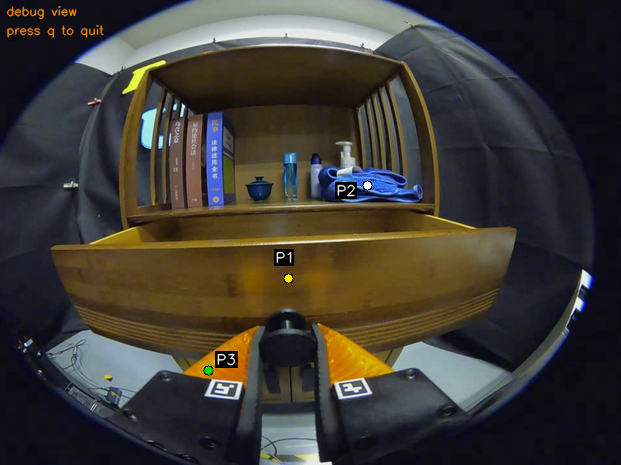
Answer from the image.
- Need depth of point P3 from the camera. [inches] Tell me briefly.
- The distance between the lens and point P3 is 3 in.
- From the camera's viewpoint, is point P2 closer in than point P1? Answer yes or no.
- no
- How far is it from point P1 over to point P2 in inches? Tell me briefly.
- A string stretched from point P1 to point P2 would measure 11 in.
